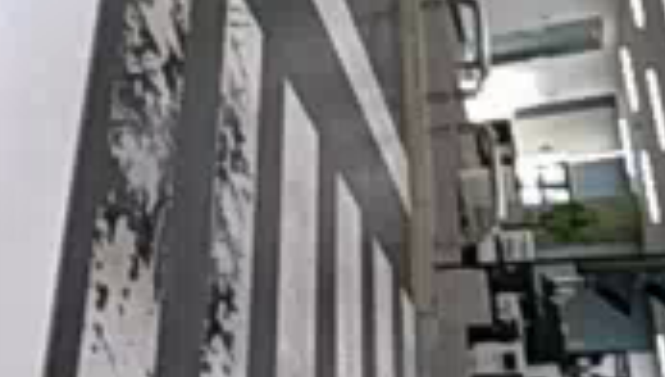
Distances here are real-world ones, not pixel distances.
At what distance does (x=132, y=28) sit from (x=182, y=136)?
0.421 m

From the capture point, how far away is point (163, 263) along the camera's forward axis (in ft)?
8.046

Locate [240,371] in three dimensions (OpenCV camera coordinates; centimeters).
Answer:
(-33.6, 65.1, 295.3)

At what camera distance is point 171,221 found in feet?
8.367

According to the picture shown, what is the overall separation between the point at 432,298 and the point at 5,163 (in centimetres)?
659.3

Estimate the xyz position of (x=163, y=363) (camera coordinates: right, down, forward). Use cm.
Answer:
(-49.4, 50.9, 236.9)

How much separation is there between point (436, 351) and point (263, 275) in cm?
399.4

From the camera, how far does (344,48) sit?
5.372 meters

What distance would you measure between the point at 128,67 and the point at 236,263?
0.943m

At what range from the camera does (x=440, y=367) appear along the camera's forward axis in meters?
7.107

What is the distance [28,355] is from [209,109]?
2.511 m

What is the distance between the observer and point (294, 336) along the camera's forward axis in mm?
3609

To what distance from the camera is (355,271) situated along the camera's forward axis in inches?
193.18

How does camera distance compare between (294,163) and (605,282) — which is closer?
(294,163)

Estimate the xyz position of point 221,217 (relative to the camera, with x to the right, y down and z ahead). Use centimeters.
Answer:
(-40.7, 10.3, 296.9)

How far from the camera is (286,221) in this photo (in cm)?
373.0

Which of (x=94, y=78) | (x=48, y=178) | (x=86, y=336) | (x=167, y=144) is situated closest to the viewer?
(x=48, y=178)

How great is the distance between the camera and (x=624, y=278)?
6.968m

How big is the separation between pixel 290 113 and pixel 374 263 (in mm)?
1721

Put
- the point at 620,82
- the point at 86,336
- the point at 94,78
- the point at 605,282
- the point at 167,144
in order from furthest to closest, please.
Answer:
the point at 620,82 > the point at 605,282 > the point at 167,144 > the point at 94,78 > the point at 86,336

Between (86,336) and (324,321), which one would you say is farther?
(324,321)

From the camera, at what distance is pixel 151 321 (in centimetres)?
232.9
